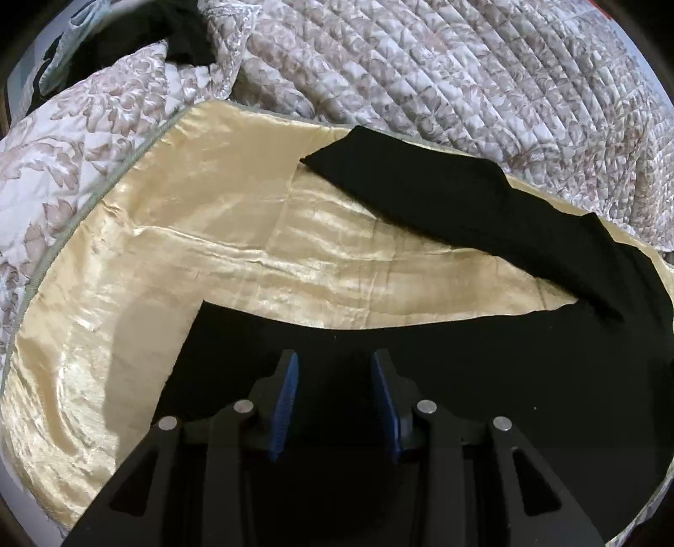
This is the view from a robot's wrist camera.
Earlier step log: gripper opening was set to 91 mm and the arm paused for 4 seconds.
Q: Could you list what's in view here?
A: I can see a black garment or cloth, a shiny gold fabric, a quilted floral cover, some dark and grayish fabric in the top left corner, and a black gripper with blue pads.
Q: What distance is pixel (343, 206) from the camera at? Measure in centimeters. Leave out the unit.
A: 20.6
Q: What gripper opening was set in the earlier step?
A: 91 mm
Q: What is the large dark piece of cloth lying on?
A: It is lying on a shiny golden fabric with a quilted floral cover around it.
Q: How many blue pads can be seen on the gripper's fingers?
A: There are two blue pads, one on each finger.
